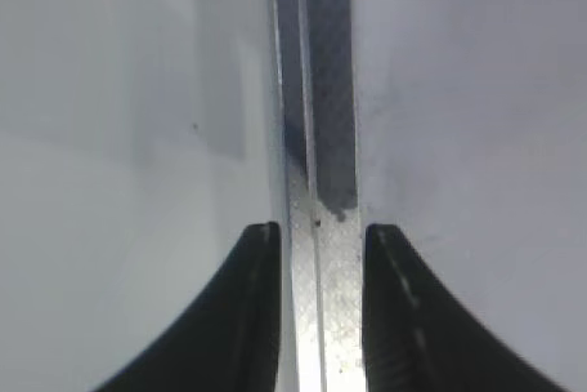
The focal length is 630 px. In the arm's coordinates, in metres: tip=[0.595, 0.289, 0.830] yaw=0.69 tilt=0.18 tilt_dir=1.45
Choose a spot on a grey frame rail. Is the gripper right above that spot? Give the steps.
Grey frame rail: at (318, 72)
Spot straight below the gripper: (305, 211)
Error right in the picture ~ 0.003 m
Error up in the picture ~ 0.033 m
Picture right, in the arm's axes = (cos(yaw), sin(yaw)) = (cos(0.69), sin(0.69)) = (0.771, 0.637)
Picture up, in the arm's axes = (-sin(yaw), cos(yaw)) = (-0.637, 0.771)
Move = error right * picture right + error up * picture up = 0.003 * (0.771, 0.637) + 0.033 * (-0.637, 0.771) = (-0.019, 0.027) m
Target = tip + move = (0.595, 0.289) + (-0.019, 0.027) = (0.576, 0.316) m
Length of the move = sqrt((-0.019)**2 + 0.027**2) = 0.033 m
Lined up (within 0.02 m)? 0.033 >= 0.02, so no
